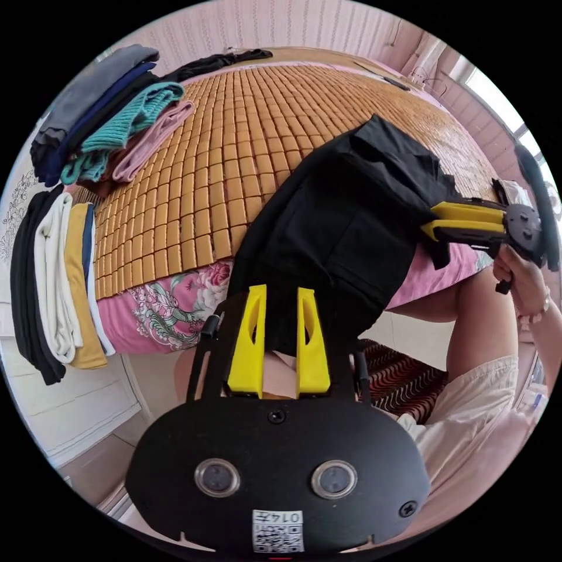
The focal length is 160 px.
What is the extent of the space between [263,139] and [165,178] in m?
0.257

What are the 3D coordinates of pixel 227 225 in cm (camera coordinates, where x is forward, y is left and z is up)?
(27.6, 10.2, 11.2)

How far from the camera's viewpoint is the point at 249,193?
28.5 cm

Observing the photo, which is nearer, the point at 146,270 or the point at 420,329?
the point at 146,270

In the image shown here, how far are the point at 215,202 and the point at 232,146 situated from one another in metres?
0.170

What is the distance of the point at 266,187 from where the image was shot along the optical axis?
0.938 ft

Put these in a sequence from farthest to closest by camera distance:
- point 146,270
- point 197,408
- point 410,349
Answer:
point 410,349, point 146,270, point 197,408

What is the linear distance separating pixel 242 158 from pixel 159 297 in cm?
33.8

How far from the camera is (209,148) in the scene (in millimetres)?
298

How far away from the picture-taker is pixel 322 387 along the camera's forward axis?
6.1 cm

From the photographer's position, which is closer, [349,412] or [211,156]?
[349,412]

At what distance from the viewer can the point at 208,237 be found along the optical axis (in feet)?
0.894

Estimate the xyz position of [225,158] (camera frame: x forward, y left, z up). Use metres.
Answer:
(0.293, 0.133, 0.290)

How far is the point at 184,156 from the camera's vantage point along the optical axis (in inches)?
11.70

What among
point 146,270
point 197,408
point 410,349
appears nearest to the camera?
point 197,408

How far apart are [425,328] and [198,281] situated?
4.785 feet

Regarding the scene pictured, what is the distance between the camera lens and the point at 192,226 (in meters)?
0.275

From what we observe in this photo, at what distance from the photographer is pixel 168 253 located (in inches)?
10.56

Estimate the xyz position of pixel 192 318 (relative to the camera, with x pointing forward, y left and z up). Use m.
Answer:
(0.268, 0.163, -0.057)

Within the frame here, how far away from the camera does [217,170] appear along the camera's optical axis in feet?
0.951

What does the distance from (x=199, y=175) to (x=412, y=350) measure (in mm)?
1488

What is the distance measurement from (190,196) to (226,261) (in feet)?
0.566

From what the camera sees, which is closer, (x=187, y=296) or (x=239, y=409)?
(x=239, y=409)
